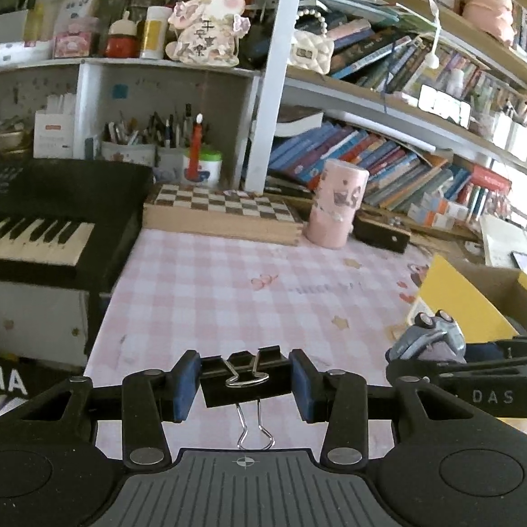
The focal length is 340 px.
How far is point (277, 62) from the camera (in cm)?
56.7
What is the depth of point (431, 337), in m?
0.191
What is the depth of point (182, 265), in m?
0.491
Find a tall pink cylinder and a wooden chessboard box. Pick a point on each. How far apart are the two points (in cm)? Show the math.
Tall pink cylinder: pixel (342, 185), depth ~ 58.4 cm
Wooden chessboard box: pixel (174, 207), depth ~ 56.1 cm
Offset in the image plane ~ 30.1 cm
Depth offset = 58.4 - 56.1 = 2.3 cm
Total distance = sqrt(offset in the image plane**2 + depth offset**2) = sqrt(30.1**2 + 2.3**2) = 30.2 cm
